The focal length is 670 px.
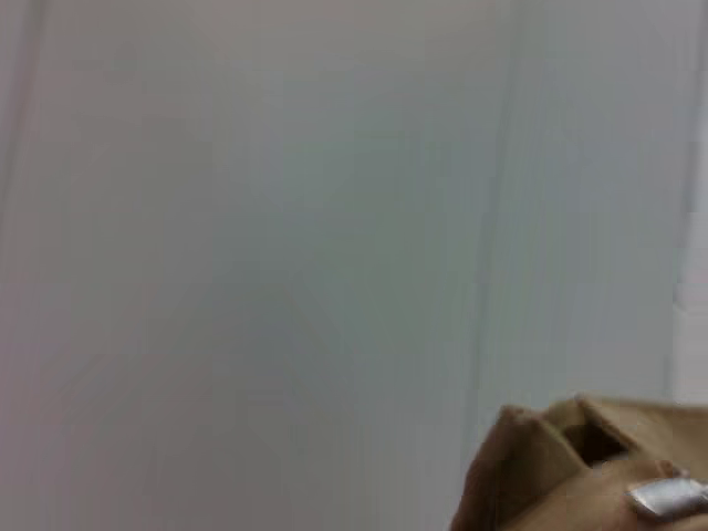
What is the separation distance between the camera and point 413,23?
536mm

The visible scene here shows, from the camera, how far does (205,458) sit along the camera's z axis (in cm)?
43.9

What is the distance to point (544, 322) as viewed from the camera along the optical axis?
689 mm

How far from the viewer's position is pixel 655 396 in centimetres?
86.6

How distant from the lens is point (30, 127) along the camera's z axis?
0.365 metres

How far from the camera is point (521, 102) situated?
0.639 m

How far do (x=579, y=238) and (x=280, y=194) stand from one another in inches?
15.45

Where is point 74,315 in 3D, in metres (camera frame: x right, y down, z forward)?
(-0.153, 0.027, 0.382)

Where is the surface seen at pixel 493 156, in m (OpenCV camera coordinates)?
(0.134, -0.102, 0.616)

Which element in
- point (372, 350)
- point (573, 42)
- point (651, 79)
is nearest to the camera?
point (372, 350)

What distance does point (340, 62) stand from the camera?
490 mm

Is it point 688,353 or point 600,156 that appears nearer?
point 600,156

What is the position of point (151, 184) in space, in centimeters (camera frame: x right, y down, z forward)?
(-11.7, -5.1, 40.6)

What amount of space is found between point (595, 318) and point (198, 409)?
1.616ft

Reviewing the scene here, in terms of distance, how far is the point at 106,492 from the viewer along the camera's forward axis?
1.312 feet

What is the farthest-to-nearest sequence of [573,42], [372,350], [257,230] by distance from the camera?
1. [573,42]
2. [372,350]
3. [257,230]

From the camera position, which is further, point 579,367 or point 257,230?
point 579,367

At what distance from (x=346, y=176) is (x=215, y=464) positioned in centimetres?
22.2

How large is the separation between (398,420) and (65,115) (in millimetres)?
340

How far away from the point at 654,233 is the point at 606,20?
26.6cm

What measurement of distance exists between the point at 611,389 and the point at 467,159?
0.370 metres

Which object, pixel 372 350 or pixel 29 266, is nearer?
pixel 29 266

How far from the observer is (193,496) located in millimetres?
436
